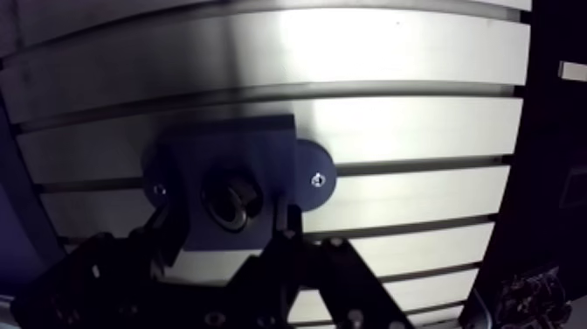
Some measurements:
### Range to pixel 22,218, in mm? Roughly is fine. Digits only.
184

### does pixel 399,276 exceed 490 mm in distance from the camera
No

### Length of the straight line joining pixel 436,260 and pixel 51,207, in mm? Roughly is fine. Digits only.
306

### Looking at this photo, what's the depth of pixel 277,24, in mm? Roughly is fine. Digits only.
162

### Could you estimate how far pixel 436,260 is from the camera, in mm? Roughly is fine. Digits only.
241

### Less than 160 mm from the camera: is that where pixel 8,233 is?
No

